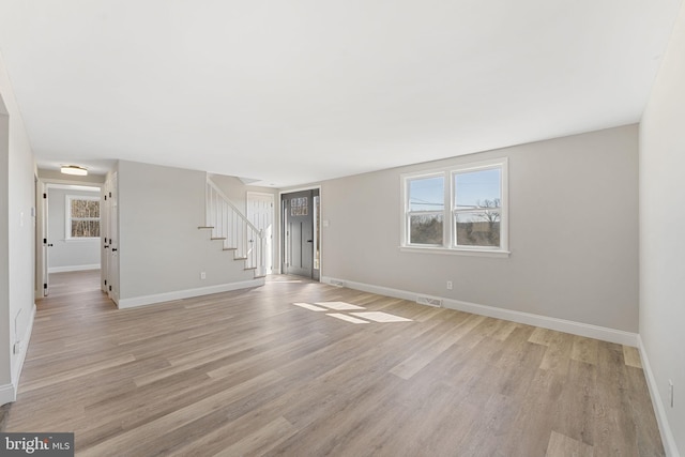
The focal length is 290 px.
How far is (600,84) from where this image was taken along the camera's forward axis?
7.14 ft

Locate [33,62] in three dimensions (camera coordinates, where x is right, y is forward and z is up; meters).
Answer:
(-2.03, 1.88, 1.09)

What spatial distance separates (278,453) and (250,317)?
264 cm

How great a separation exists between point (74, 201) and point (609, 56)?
11.4 m

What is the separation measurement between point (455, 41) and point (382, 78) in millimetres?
556

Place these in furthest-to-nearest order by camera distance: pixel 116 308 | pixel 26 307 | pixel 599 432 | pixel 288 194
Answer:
pixel 288 194, pixel 116 308, pixel 26 307, pixel 599 432

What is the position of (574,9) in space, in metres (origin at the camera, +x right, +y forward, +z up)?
(1.16, 1.44, 1.10)

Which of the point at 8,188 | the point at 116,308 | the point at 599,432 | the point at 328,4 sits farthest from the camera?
the point at 116,308

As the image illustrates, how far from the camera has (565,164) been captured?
11.2 ft

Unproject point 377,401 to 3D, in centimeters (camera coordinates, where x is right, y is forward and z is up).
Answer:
(26, 211, -128)

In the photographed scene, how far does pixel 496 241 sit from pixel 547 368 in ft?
6.09

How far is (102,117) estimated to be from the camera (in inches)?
110

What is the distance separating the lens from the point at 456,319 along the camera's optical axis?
396cm

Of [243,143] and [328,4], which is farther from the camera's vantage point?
[243,143]

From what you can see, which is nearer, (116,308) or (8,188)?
(8,188)

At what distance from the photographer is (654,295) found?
220 centimetres

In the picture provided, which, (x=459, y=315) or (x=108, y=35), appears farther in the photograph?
(x=459, y=315)

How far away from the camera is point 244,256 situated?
22.2ft

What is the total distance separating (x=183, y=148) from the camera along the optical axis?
392 cm

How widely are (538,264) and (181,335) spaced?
447cm

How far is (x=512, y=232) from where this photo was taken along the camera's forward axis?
151 inches

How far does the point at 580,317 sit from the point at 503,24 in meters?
3.37

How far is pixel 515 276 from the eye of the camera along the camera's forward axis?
382cm
